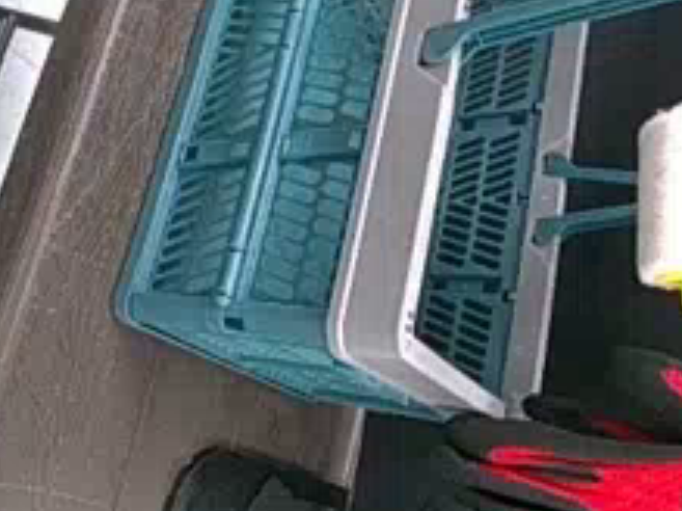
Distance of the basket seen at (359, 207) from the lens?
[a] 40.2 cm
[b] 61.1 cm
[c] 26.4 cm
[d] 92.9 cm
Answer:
[c] 26.4 cm
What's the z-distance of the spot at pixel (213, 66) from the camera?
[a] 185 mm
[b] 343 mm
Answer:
[b] 343 mm
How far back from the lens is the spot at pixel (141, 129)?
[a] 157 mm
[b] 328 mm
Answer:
[b] 328 mm
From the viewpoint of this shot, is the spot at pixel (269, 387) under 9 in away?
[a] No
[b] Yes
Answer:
[a] No
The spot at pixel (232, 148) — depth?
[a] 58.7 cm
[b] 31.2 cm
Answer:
[b] 31.2 cm
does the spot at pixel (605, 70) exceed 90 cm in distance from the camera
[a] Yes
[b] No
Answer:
[b] No
